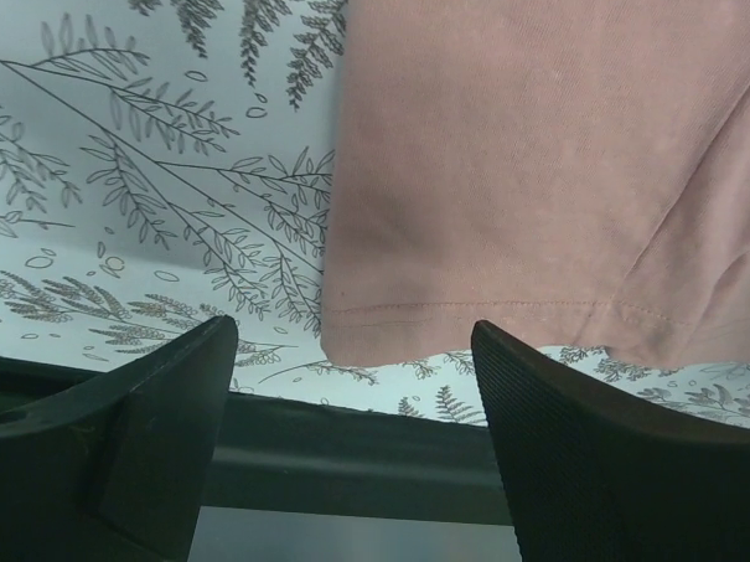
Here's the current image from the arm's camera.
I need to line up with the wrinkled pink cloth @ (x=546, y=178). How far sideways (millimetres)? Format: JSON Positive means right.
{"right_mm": 60}
